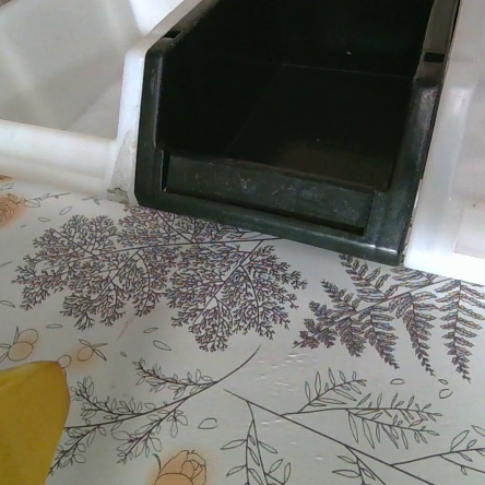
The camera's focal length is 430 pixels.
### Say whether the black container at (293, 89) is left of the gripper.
No

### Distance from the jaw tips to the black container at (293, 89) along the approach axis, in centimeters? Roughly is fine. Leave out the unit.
23

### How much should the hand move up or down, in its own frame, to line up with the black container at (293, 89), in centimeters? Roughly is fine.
up 3

